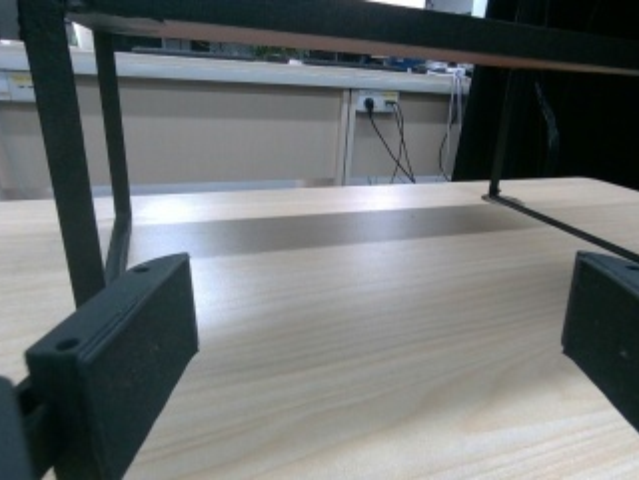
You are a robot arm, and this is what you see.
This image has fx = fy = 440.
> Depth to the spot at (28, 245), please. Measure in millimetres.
That's 328 millimetres.
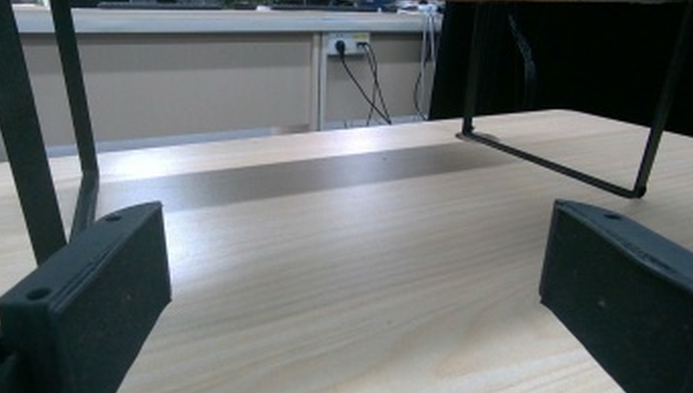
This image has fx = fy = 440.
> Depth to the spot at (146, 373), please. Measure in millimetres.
That's 176 millimetres.
